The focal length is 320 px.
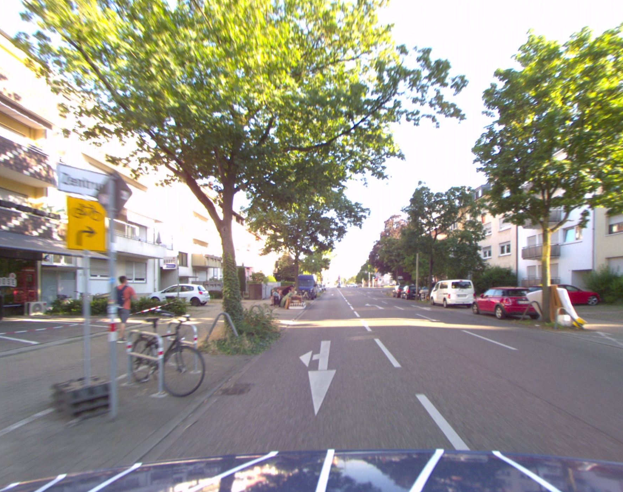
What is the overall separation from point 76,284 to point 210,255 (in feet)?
51.0

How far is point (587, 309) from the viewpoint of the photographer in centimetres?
1686

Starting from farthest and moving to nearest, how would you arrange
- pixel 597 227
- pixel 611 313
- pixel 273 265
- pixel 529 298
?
pixel 273 265 > pixel 597 227 > pixel 611 313 > pixel 529 298

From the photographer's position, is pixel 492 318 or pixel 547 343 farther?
pixel 492 318

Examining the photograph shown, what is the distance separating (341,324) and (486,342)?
547 centimetres

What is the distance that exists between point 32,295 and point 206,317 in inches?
307

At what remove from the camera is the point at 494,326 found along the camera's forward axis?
1185 centimetres

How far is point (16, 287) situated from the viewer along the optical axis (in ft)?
49.1

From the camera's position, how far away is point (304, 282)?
33928 mm

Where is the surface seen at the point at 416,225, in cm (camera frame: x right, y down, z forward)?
(823, -150, 2503)

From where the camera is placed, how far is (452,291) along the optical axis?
64.0ft

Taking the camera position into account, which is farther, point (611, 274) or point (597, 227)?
point (597, 227)

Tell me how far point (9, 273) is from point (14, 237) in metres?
3.91

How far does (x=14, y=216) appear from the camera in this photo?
543 inches

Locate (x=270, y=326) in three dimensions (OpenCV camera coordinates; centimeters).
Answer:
(-117, 234, 919)

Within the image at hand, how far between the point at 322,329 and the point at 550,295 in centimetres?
851

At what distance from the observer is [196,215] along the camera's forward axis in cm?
3487

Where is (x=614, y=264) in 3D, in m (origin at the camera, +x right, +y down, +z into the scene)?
(19.80, 1.16, 19.76)

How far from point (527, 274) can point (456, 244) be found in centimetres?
1347

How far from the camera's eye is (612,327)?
10.8 metres

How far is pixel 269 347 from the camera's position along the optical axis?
8.56 meters

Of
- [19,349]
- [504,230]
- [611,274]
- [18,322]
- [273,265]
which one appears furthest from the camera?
[273,265]
